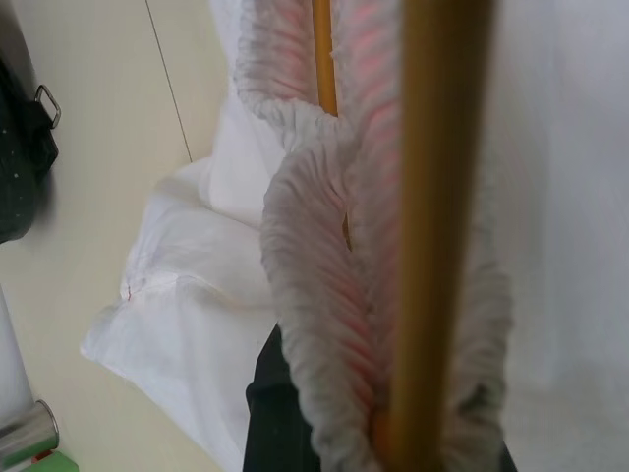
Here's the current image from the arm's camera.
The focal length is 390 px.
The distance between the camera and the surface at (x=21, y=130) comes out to 31cm.
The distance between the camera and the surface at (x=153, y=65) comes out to 23cm.
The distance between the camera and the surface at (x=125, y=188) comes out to 28cm.
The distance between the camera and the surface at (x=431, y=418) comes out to 8cm.
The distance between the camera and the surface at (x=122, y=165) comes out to 27cm.
